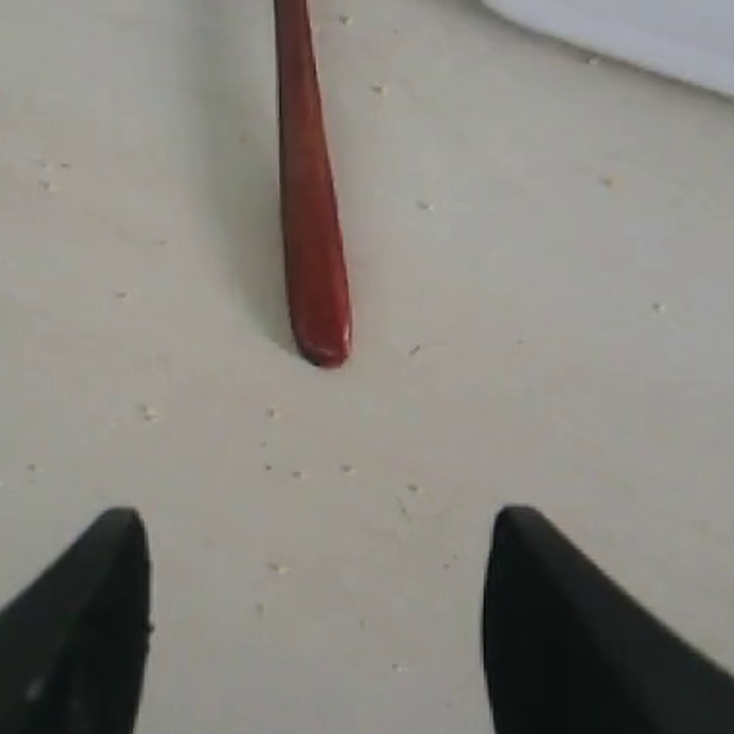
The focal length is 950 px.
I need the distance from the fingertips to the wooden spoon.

11.5 cm.

